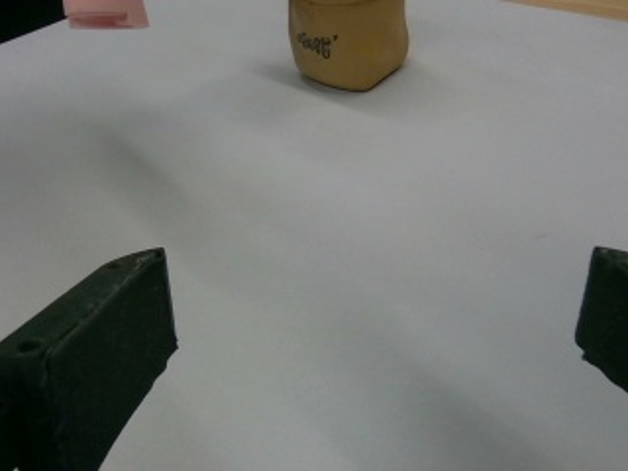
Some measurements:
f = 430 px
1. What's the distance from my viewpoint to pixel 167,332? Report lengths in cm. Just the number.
8.9
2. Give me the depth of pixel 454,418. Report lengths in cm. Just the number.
13.8
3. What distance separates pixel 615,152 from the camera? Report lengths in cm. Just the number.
20.8
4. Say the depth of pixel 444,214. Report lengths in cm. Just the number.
20.1
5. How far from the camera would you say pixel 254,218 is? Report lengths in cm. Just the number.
22.3
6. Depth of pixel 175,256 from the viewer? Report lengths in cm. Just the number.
21.5
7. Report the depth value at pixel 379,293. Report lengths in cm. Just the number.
17.8
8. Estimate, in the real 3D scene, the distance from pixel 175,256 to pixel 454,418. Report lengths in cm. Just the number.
14.8
